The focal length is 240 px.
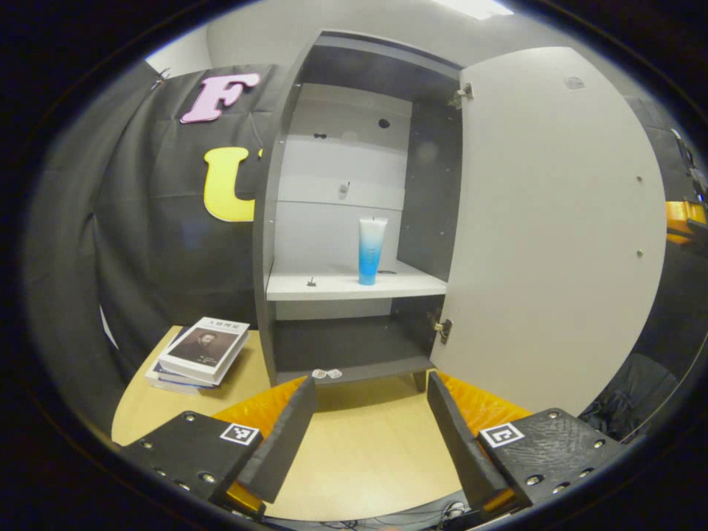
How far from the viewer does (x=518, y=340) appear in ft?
0.86

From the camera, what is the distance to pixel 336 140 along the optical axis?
58.5cm

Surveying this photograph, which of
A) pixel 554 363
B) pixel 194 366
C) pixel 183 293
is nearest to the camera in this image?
pixel 554 363

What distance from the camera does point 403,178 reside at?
2.163 ft

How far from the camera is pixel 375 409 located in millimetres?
459

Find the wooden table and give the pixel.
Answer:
(359,450)

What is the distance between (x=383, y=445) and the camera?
34.2 centimetres

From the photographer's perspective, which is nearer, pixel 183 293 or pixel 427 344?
pixel 427 344

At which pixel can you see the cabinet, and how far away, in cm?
[285, 221], 59.9 cm

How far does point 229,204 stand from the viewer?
696 mm

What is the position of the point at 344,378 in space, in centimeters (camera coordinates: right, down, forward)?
(-2.3, 24.9, 40.9)

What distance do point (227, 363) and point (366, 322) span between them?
1.324 feet

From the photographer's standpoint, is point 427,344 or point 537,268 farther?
point 427,344

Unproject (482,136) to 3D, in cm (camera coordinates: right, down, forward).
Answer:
(22.7, -27.1, 31.9)

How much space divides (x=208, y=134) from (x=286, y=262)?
686mm

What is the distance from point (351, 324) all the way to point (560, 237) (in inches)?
21.80

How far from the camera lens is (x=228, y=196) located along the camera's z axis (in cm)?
69.1

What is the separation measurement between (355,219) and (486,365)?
52.1cm

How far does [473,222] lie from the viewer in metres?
0.37

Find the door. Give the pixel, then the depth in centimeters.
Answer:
(554,221), 21.5 centimeters
